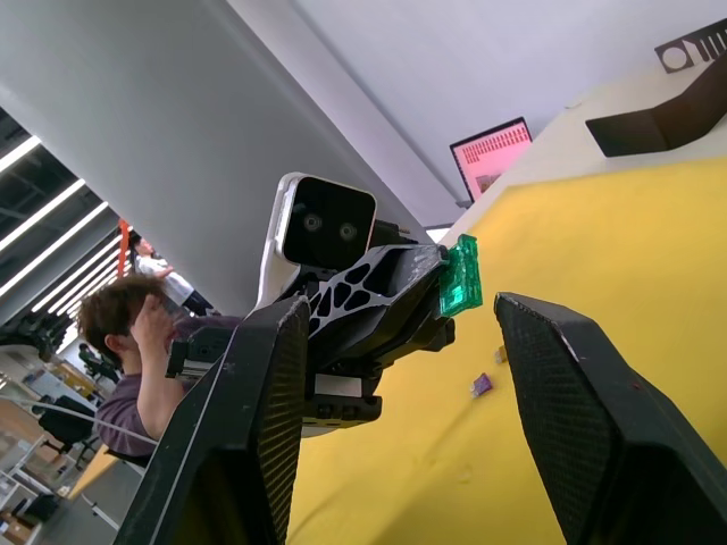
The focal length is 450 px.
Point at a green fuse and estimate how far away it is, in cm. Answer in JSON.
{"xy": [459, 277], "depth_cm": 10.3}
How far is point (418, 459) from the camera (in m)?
0.34
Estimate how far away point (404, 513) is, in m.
0.30
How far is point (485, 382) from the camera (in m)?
0.34
